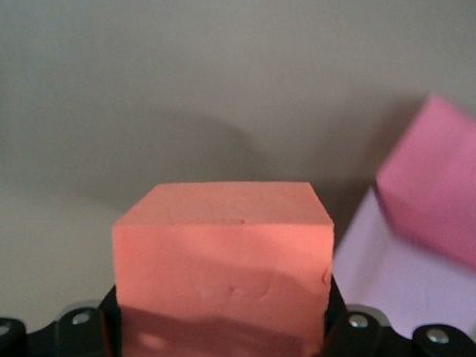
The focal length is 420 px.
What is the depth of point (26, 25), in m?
0.238
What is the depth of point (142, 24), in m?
0.233
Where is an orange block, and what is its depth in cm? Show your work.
Pixel: (223, 264)
Opposite edges: (117, 284), (329, 284)
Size in pixels = 329 - 117 = 212 px
Real size ≈ 6.0 cm
Distance = focal length × real size / size in pixels = 420 × 6.0 / 212 = 11.9 cm
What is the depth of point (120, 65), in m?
0.241
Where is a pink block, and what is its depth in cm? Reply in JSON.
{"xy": [463, 189], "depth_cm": 17.9}
